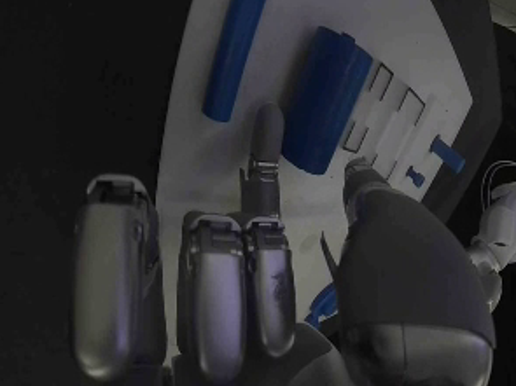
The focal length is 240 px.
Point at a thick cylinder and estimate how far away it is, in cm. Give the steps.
Location: (324, 95)
Endpoints: (293, 89), (350, 113)
Apparent size = √((350 - 293)² + (113 - 89)²) = 62 px
Physical size ≈ 3.1 cm
Depth = focal length × physical size / apparent size = 240 × 3.1 / 62 = 12.0 cm
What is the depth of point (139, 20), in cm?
7.5
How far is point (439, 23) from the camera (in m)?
0.172
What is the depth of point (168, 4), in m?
0.079
